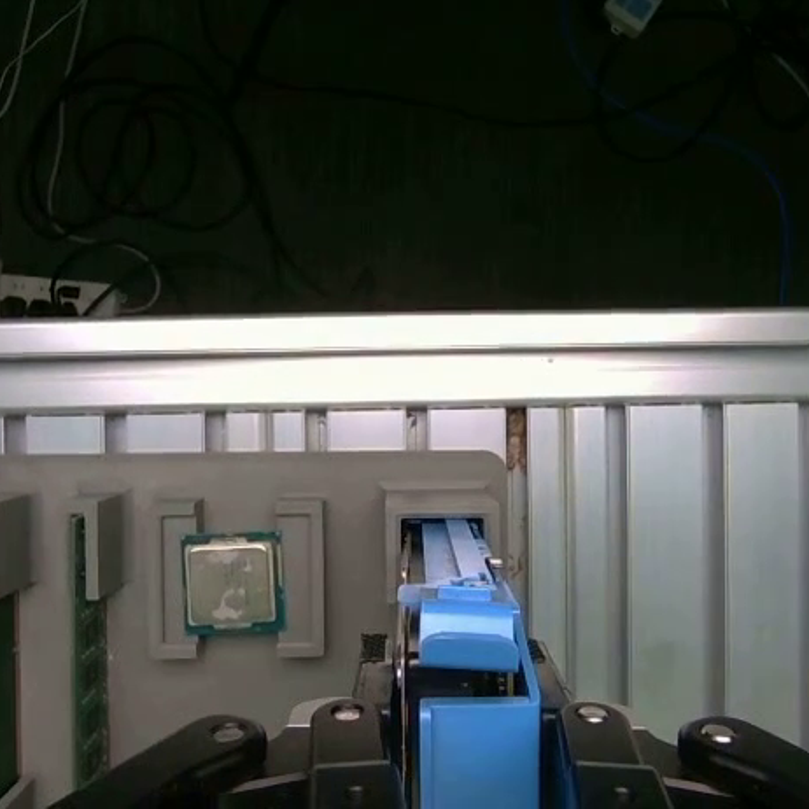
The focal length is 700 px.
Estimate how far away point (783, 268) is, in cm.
113.3
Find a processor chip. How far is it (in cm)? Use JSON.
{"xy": [233, 573], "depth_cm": 25.5}
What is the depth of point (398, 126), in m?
1.110
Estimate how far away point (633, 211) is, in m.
1.124
